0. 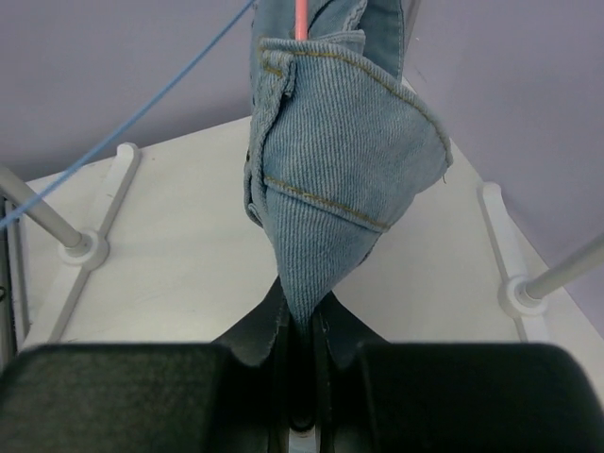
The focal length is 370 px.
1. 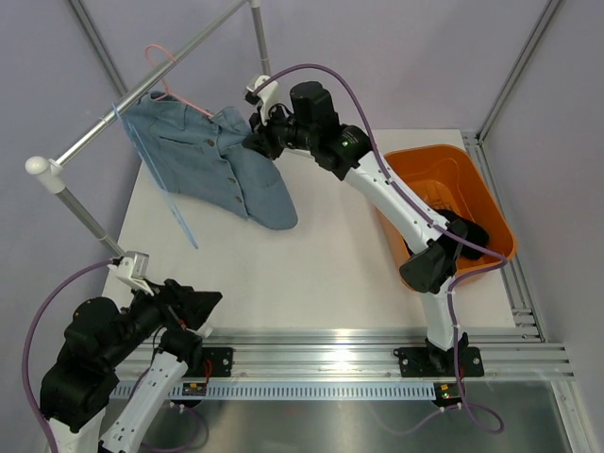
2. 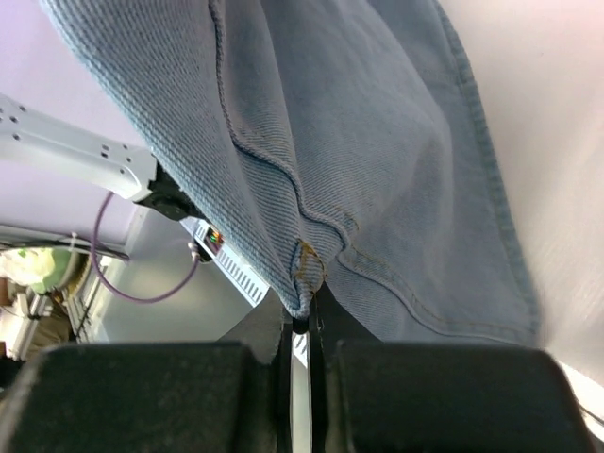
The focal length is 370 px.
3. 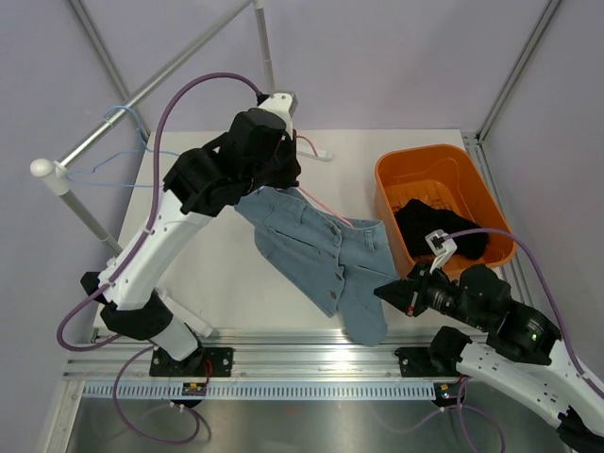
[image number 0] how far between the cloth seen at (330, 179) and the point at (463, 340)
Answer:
18.8 inches
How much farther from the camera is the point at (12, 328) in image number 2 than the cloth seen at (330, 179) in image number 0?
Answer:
44.1 inches
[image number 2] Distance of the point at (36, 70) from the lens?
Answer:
24.6 inches
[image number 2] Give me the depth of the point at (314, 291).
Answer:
4.5 inches
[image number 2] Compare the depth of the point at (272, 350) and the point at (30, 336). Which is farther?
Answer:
the point at (30, 336)
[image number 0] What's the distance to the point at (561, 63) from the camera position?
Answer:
16.9 inches
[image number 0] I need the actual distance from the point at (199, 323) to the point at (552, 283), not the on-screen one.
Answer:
17.9 inches
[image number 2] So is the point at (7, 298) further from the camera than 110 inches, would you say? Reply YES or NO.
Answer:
NO
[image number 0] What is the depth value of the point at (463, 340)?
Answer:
19.7 inches
